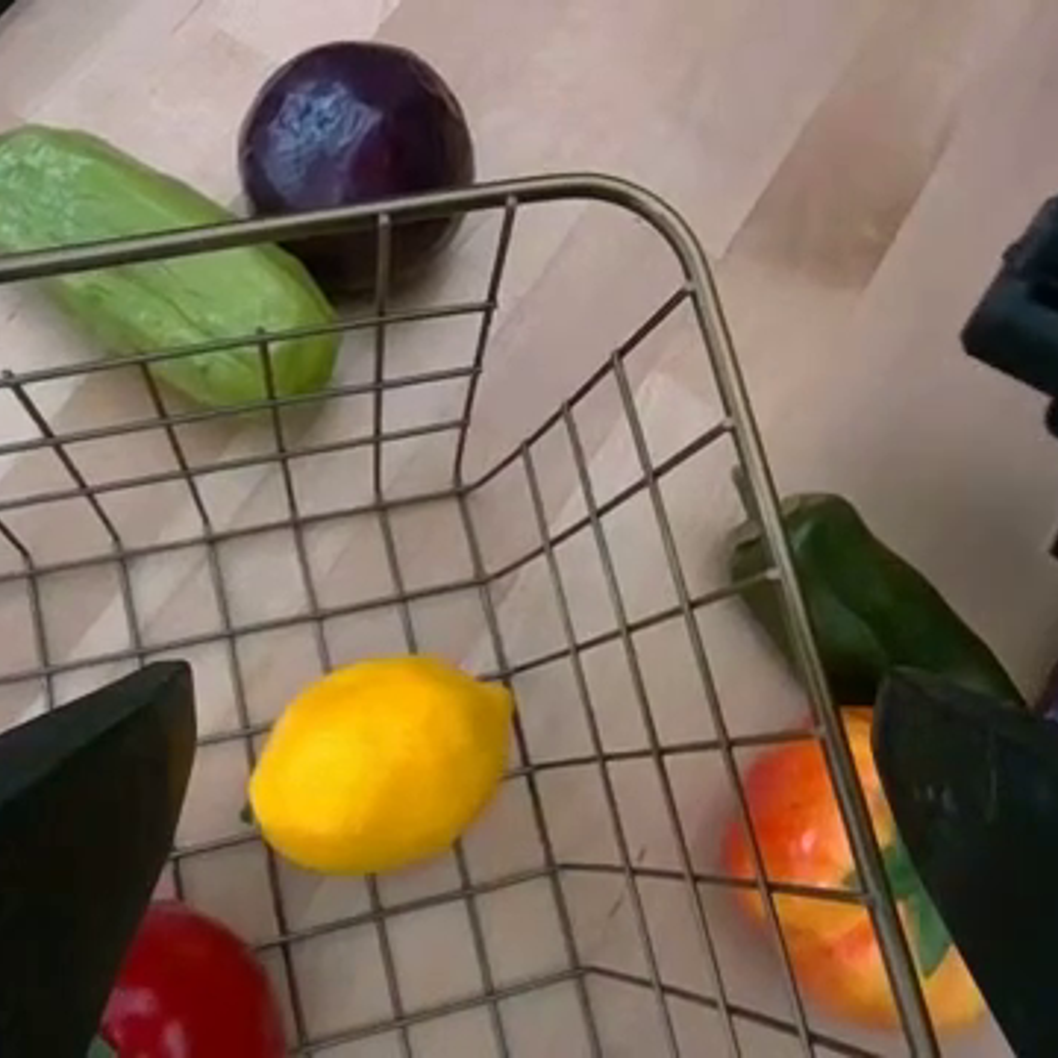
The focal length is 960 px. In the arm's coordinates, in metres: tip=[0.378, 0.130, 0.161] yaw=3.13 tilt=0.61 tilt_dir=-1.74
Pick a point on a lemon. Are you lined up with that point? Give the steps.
Lemon: at (377, 768)
Going straight down, the gripper lands at: (446, 749)
Offset right in the picture ≈ -0.017 m
Offset up in the picture ≈ -0.005 m
Picture right, in the arm's axes = (cos(yaw), sin(yaw)) = (cos(3.13), sin(3.13)) = (-1.000, 0.012)
Picture up, in the arm's axes = (-sin(yaw), cos(yaw)) = (-0.012, -1.000)
Move = offset right × picture right + offset up × picture up = -0.017 × (-1.000, 0.012) + (-0.005) × (-0.012, -1.000) = (0.017, 0.005) m
New position = tip + move = (0.378, 0.130) + (0.017, 0.005) = (0.395, 0.135) m
Distance to move = √(0.017² + 0.005²) = 0.018 m
Lined up (within 0.02 m)? 0.018 < 0.02, so yes
